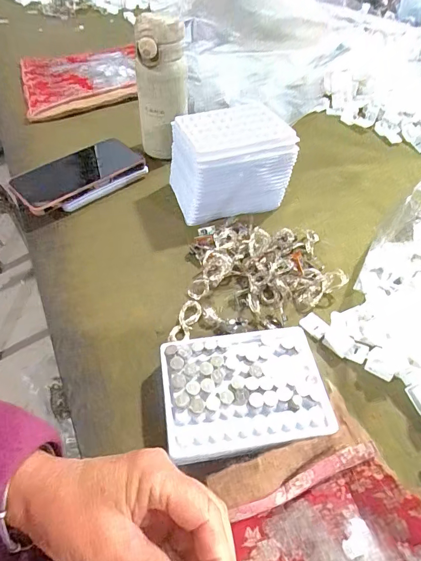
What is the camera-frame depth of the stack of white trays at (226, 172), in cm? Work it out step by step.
Edge pixels: (170, 161), (296, 161)
Real size parallel to the image plane ≈ 16.1 cm
Size in the image = 296 - 170 = 126 px
Focal length ≈ 380 px
Depth = focal length · real size / size in the image = 380 · 16.1 / 126 = 48.6 cm
